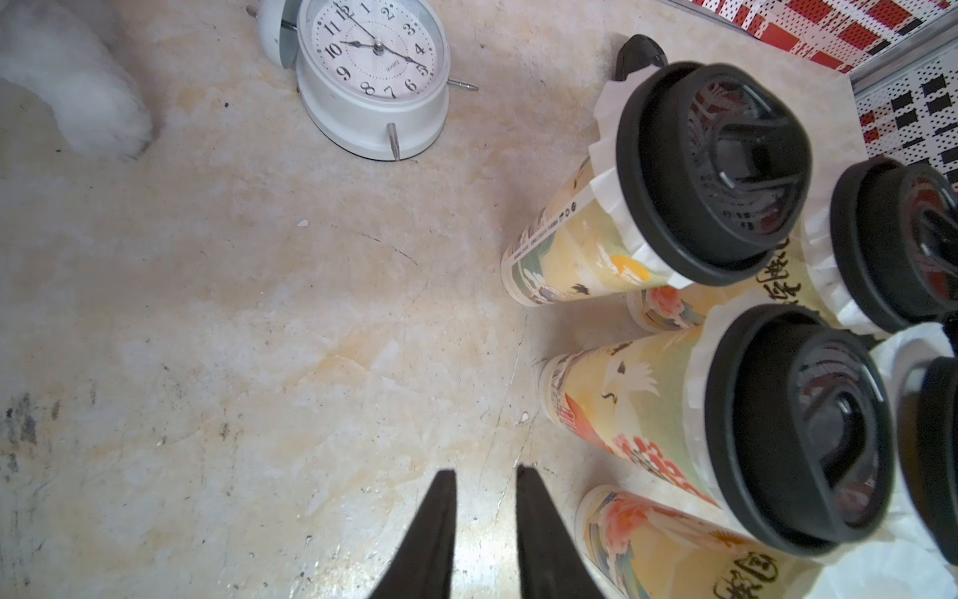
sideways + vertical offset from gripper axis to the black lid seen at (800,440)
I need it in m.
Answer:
right by 0.101, up by 0.001
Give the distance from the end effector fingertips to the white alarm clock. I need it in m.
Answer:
0.273
